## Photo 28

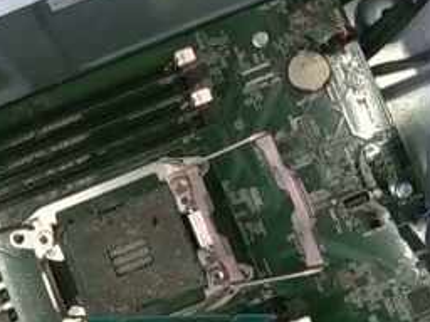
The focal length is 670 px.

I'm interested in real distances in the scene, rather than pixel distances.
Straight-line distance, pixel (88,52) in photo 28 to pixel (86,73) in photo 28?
2.9 cm.

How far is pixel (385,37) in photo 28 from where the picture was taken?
34.7 cm.

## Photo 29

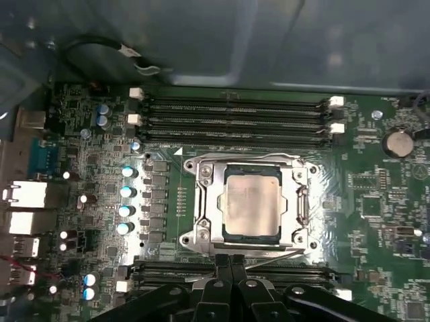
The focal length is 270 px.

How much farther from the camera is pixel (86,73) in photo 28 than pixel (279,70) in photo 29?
13.5 cm.

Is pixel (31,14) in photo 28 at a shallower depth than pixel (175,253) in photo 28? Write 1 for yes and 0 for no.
1

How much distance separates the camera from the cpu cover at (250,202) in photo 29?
19.2 cm.

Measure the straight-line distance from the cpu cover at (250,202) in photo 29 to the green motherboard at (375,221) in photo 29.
9.8 cm.

